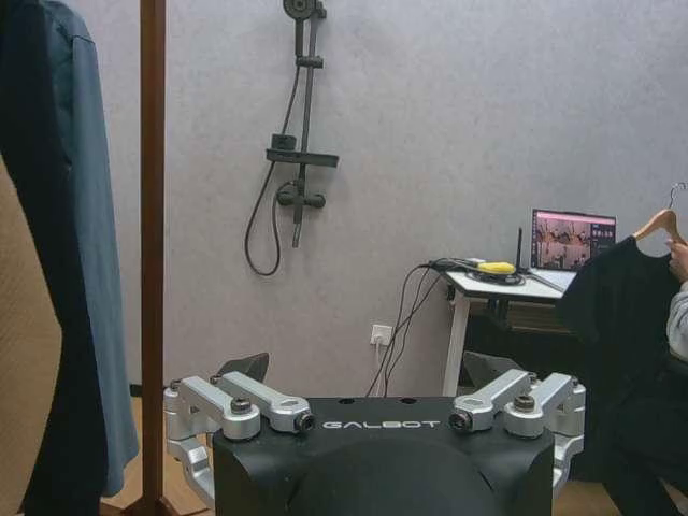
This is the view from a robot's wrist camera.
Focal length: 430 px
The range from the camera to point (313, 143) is 1.73 meters.
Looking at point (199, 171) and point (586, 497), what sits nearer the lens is point (586, 497).
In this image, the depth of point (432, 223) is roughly 1.79 meters.
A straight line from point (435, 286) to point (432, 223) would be 0.27 meters long.
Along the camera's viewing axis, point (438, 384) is 1.90 meters out.
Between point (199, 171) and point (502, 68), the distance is 1.30 meters.
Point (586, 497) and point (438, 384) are 0.68 meters apart.
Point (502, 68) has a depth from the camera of 1.68 meters.
